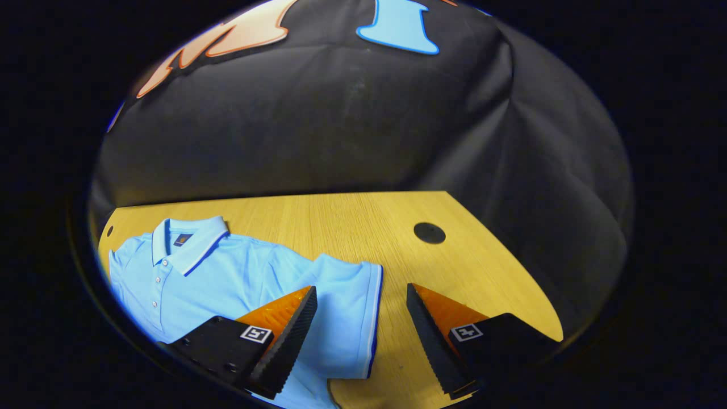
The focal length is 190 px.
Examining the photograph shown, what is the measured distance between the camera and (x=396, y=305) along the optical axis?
16.0cm

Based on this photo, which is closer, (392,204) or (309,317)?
(309,317)

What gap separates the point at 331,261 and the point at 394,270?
0.07 metres

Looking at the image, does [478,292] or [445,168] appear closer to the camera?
[478,292]

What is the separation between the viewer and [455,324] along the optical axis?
71mm

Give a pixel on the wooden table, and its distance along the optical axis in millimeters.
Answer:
(363,226), 265 millimeters

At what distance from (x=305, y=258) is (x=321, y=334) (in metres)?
0.11

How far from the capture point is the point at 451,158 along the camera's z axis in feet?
1.32

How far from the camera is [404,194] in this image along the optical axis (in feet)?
1.19

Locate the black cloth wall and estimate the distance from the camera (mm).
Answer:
(341, 125), 266 mm

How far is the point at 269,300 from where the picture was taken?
145mm

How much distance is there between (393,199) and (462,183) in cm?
26.3

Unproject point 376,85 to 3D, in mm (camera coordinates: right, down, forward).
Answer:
(21, -231, 232)

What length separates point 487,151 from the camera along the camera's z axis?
0.42m

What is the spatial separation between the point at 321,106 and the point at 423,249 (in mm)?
286

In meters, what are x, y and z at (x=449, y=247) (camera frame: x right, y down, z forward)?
(0.126, 0.065, 0.239)

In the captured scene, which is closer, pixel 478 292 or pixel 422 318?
pixel 422 318

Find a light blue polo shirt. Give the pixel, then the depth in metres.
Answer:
(228, 273), 0.150 metres

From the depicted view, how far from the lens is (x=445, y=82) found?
250 mm

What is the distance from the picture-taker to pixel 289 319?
8.2 centimetres
